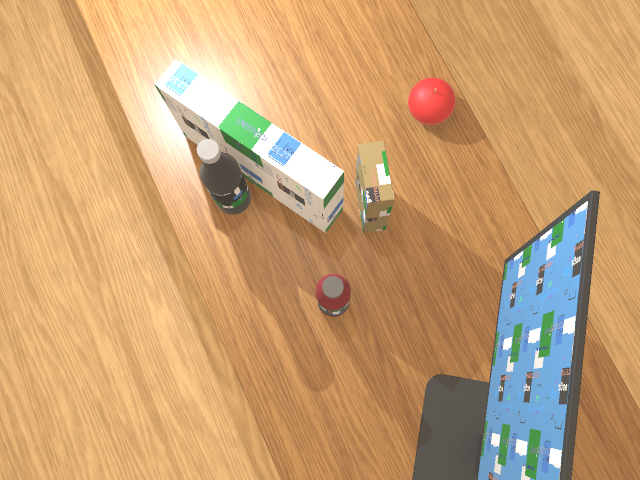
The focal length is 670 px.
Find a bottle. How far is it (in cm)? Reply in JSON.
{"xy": [223, 178], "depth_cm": 97.5}
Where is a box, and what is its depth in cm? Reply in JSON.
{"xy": [255, 146], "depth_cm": 94.3}
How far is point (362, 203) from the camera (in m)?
1.04
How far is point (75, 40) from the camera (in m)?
1.99
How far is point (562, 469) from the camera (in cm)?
61.8
